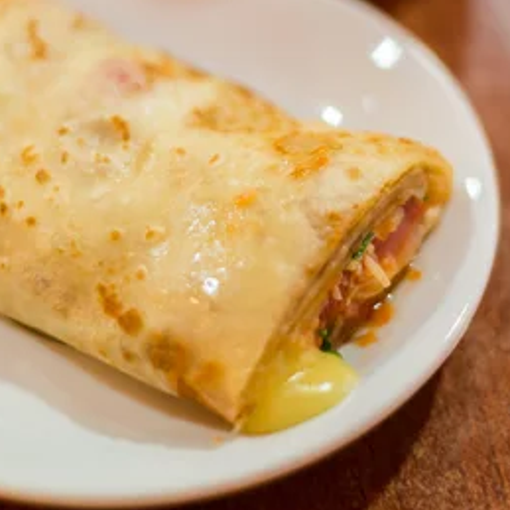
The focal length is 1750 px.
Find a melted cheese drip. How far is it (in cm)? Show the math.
Position in the image: (298, 388)
Edge pixels: (243, 424), (345, 363)
Size in the image = sqrt((345 - 243)**2 + (424 - 363)**2) = 119 px
Physical size ~ 2.4 cm
Distance from the camera = focal length * physical size / size in the image = 1750 * 2.4 / 119 = 35.3 cm
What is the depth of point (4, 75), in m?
0.394
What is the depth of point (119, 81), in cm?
39.3
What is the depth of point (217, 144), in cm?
37.9
